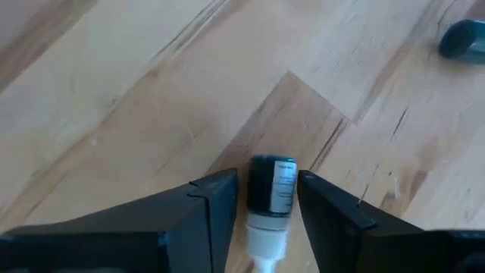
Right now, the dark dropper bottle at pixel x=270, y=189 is two centimetres from the gripper tips.
